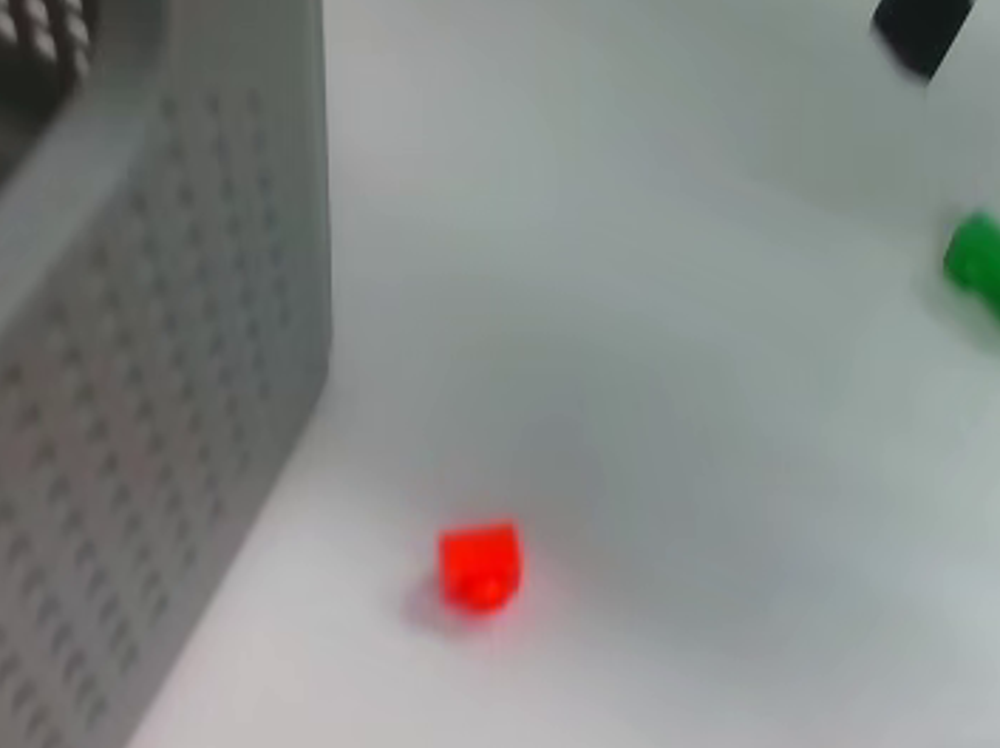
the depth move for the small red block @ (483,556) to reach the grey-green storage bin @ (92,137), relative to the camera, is closer
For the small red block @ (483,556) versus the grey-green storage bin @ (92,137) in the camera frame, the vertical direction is down.
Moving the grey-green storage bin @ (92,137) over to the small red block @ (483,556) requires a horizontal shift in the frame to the right.
